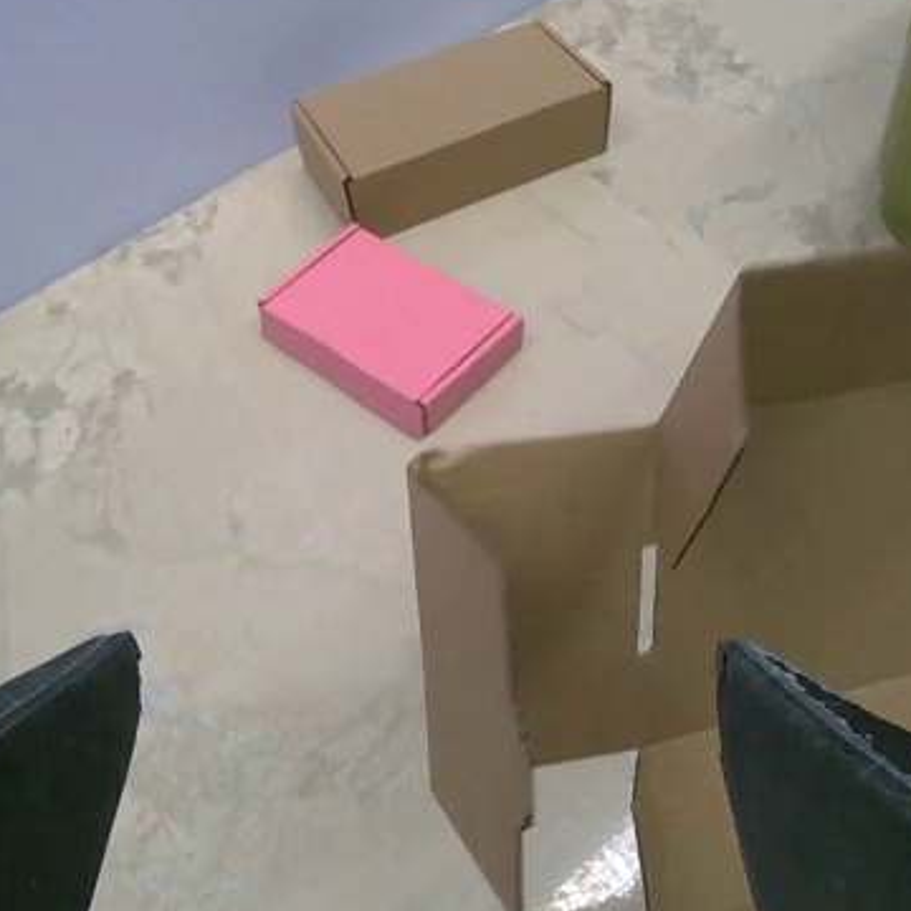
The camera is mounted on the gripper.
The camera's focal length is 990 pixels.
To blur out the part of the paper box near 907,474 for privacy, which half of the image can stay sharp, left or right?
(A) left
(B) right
(A) left
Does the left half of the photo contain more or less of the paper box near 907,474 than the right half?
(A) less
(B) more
(A) less
